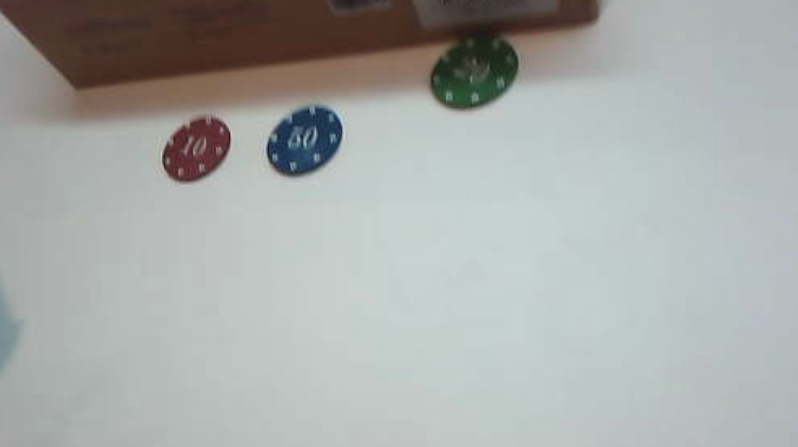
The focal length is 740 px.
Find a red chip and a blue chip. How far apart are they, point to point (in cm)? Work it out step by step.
Red chip: pixel (198, 146), depth: about 37.3 cm
Blue chip: pixel (307, 138), depth: about 34.7 cm
Gap in the image plane: about 5.6 cm
Depth gap = 37.3 - 34.7 = 2.6 cm
Distance = sqrt(gap in the image plane^2 + depth gap^2) = sqrt(5.6^2 + 2.6^2) = 6.2 cm
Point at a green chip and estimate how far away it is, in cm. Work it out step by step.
Location: (476, 72)
Opposite edges: (435, 92), (515, 52)
Span in pixels = sqrt((515 - 435)^2 + (92 - 52)^2) = 89 px
Physical span: about 3.8 cm
Distance = focal length * physical span / span in pixels = 740 * 3.8 / 89 = 31.6 cm
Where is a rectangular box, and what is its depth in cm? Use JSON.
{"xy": [115, 8], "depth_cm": 36.6}
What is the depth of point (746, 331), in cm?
24.1
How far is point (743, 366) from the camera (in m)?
0.237
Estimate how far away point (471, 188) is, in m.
0.303
